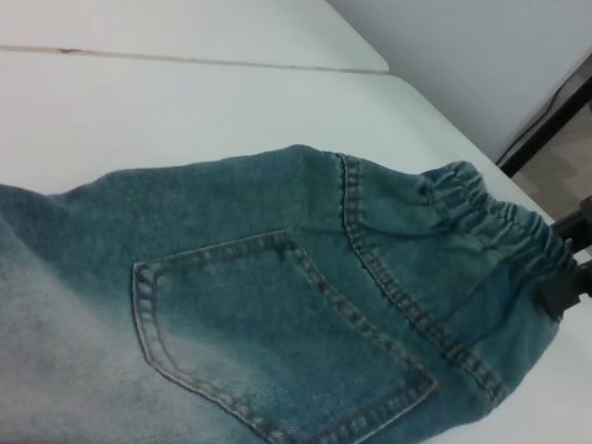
Input: What's the distance to pixel [345, 417] from the camera position in cm? Round it.
Output: 34 centimeters
Input: Quick one: how much further out is pixel [373, 64] than pixel [25, 147] in cm? Round it.
Output: 44 centimeters
Input: What distance separates pixel [70, 179] from the camera in cm? Round it.
Output: 37 centimeters
Input: distance pixel [323, 384] and pixel [164, 151]
I need it in cm. Round it.
Output: 17 centimeters
Input: Camera distance of pixel [164, 151] in cm? Round it.
Output: 44 centimeters
Input: How far does pixel [323, 384] lie from the point of view of this shot in cm? Round it.
Output: 35 centimeters
